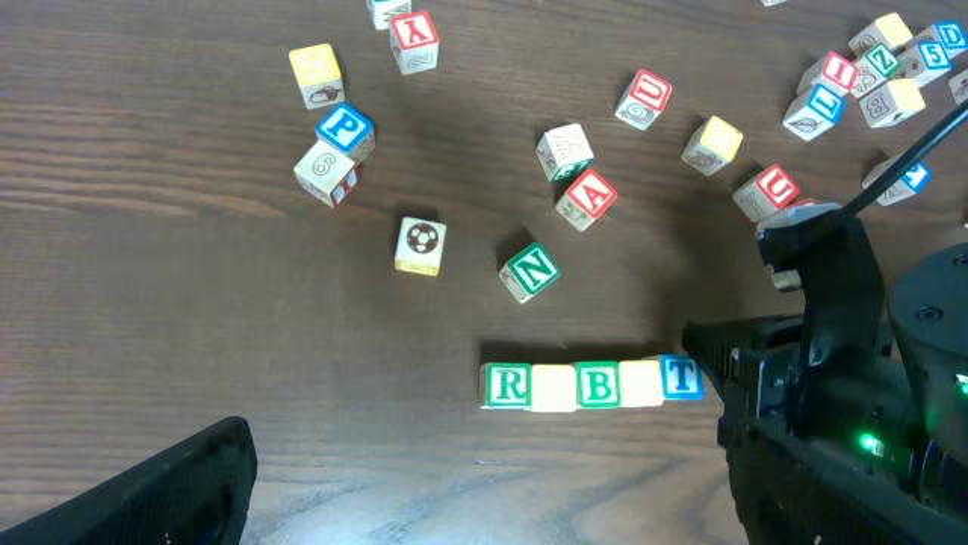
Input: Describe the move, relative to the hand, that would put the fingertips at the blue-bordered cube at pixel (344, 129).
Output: left 9.9cm; up 1.2cm; forward 27.8cm
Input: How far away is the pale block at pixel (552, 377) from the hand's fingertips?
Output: ~23.3cm
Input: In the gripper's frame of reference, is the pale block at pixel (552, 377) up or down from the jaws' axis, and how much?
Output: down 13.1cm
